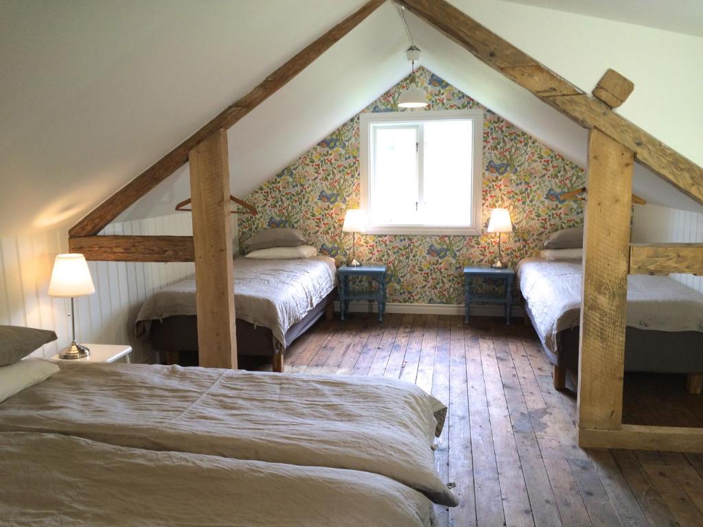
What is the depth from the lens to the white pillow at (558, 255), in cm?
521.5
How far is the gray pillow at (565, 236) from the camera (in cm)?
530.1
